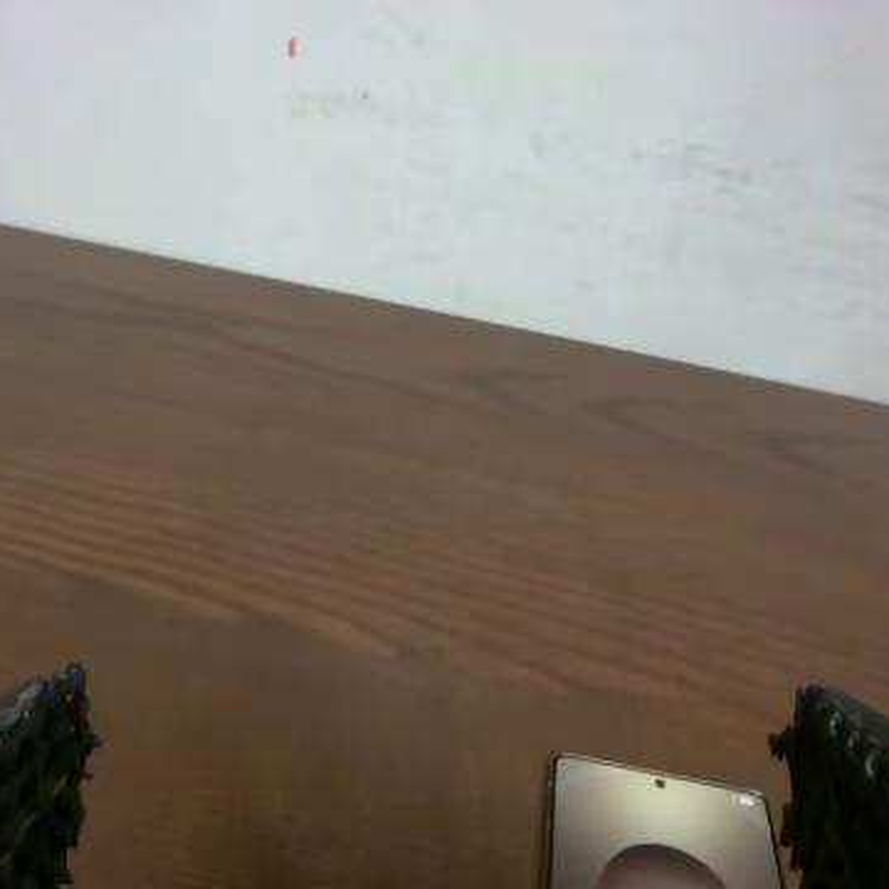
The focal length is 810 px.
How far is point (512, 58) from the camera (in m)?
0.523
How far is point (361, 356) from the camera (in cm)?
53.2
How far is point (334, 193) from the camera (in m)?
0.579
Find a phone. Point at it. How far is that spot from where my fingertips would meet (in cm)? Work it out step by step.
Where the fingertips would meet: pixel (447, 729), depth ~ 9.5 cm
Phone: pixel (650, 828), depth ~ 26.4 cm
Forward = object depth - fingertip depth = 26.4 - 9.5 = 16.9 cm
Right of the fingertips ~ 6.5 cm
Down from the fingertips ~ 9.3 cm
Distance = sqrt(forward**2 + right**2 + down**2) = sqrt(16.9**2 + 6.5**2 + 9.3**2) = 20.4 cm
